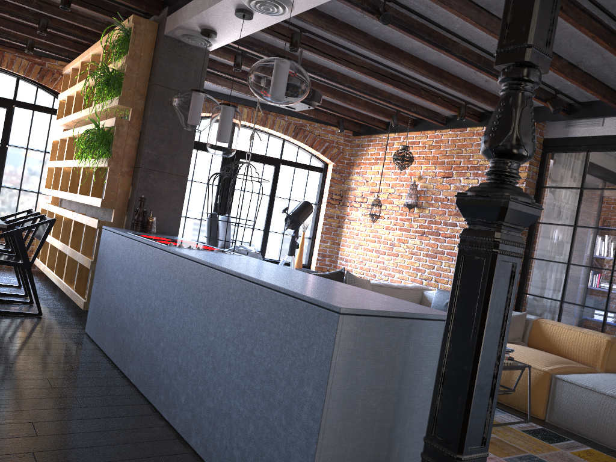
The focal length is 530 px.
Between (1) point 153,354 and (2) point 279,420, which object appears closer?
(2) point 279,420

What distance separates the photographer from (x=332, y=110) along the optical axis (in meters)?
6.73

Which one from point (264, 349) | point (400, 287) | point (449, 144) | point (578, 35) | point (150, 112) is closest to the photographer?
point (264, 349)

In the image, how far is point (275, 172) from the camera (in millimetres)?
7844

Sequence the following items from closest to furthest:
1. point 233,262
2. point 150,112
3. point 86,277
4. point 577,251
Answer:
point 233,262, point 150,112, point 86,277, point 577,251

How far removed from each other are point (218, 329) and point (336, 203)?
5.65 metres

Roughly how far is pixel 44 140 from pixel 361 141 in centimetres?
3875

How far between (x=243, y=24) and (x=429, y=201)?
3561 millimetres

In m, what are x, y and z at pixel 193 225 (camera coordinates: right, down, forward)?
(-9.54, -0.71, 44.42)

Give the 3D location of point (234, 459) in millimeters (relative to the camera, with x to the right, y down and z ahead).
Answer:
(-290, 888, 2101)

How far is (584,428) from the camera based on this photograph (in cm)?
363

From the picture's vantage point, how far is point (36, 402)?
264 cm

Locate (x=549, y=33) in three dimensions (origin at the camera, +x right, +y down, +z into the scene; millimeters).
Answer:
(759, -632, 1677)

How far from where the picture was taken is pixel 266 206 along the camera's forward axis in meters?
45.3

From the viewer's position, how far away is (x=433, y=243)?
638cm

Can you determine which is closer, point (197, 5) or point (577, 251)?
point (197, 5)

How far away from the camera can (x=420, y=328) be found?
1930 mm

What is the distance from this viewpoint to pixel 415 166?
680 centimetres

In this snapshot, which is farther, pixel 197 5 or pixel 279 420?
pixel 197 5

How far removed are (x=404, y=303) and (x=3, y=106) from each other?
6.32 m

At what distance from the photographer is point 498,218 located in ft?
5.26

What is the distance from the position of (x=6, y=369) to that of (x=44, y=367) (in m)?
0.20

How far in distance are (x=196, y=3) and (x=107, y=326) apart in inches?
91.5
